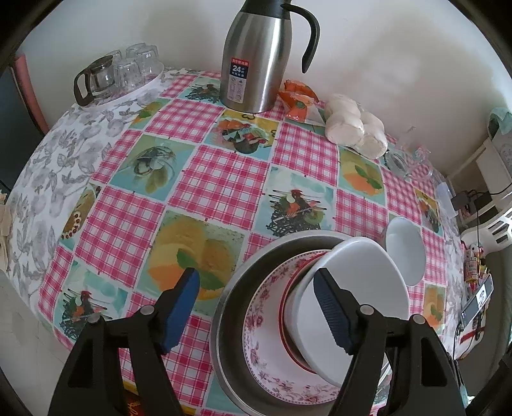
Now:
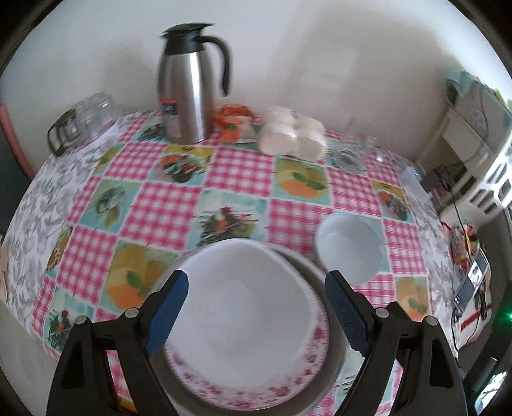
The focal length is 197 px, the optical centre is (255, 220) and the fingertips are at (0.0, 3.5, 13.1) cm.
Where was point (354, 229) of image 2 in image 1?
[409, 235]
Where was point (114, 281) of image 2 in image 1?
[159, 259]
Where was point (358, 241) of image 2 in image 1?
[411, 247]
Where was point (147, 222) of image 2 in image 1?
[204, 193]
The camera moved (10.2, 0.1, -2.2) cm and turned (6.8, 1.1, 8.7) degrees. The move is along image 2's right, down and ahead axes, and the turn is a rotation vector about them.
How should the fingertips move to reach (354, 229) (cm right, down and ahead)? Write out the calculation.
In image 1: (409, 235)
Lens distortion: too large to triangulate
Depth: about 28.8 cm
Right of the camera: about 16.0 cm
Down from the camera: about 1.5 cm
Offset = (right, down, depth) - fingertips = (16.0, 1.5, 28.8) - (0.0, 3.5, 13.1) = (16.0, -2.0, 15.7) cm
Between the fingers? no
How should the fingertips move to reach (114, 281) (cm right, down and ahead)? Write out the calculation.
In image 1: (159, 259)
Lens distortion: too large to triangulate
Depth: about 23.6 cm
Right of the camera: about -21.8 cm
Down from the camera: about 9.5 cm
Offset = (right, down, depth) - fingertips = (-21.8, 9.5, 23.6) - (0.0, 3.5, 13.1) = (-21.8, 6.0, 10.5) cm
Between the fingers? no
